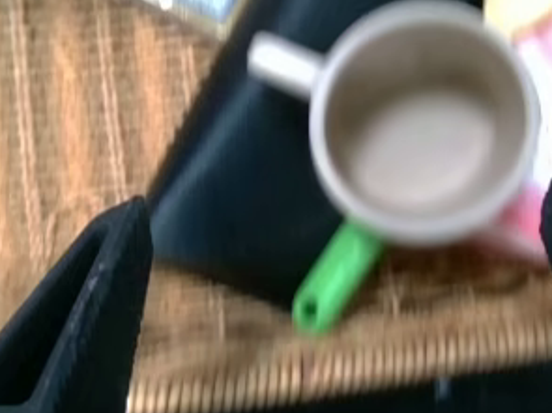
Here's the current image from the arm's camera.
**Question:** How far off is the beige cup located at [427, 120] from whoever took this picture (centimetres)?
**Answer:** 18.3

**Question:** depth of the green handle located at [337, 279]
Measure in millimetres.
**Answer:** 182

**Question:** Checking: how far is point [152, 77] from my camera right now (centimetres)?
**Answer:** 22.0

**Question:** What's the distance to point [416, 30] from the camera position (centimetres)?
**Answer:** 17.0

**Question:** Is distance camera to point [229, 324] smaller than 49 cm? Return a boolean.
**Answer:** true

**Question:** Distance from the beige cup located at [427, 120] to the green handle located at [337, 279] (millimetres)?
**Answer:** 55

